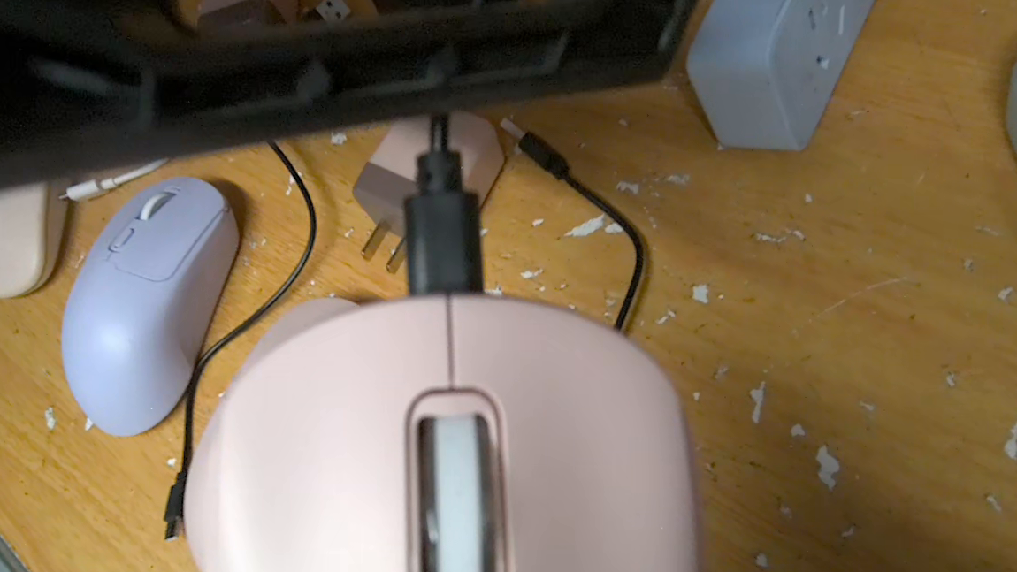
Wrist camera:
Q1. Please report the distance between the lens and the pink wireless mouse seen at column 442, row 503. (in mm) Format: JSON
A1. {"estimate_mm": 62}

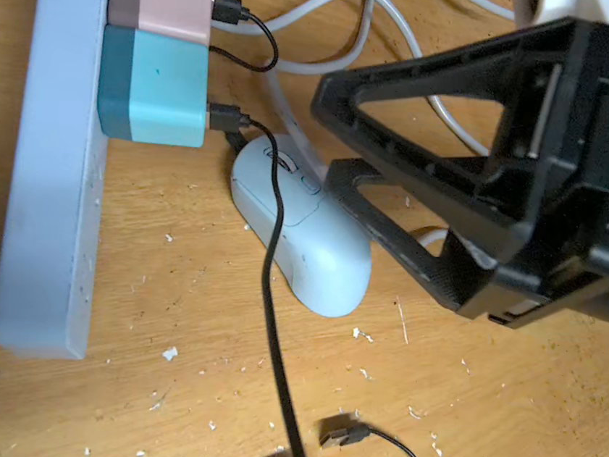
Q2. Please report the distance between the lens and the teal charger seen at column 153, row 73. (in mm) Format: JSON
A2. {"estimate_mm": 209}

